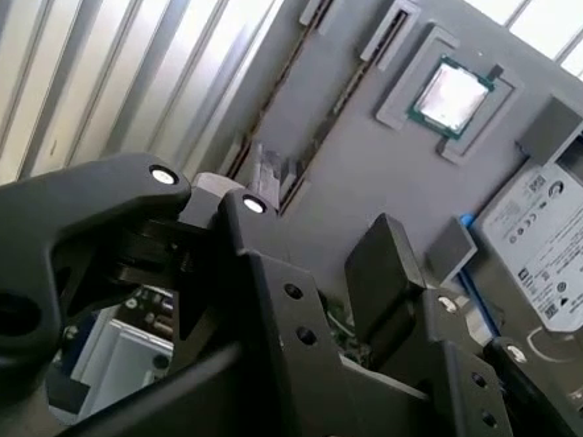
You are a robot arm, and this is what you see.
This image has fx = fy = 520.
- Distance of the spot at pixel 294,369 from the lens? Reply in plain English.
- Maybe 7.2cm.
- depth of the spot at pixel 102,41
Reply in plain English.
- Around 29.2cm.
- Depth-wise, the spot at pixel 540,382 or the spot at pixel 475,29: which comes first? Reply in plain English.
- The spot at pixel 540,382 sits closer.
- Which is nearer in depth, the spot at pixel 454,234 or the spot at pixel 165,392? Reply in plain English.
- That would be the spot at pixel 165,392.
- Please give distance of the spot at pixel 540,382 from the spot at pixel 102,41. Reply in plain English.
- It comes to 27.7cm.
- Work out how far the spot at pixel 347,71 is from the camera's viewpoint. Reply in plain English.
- Its depth is about 29.2cm.
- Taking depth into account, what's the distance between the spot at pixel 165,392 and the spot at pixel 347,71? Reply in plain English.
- Estimated: 25.2cm.
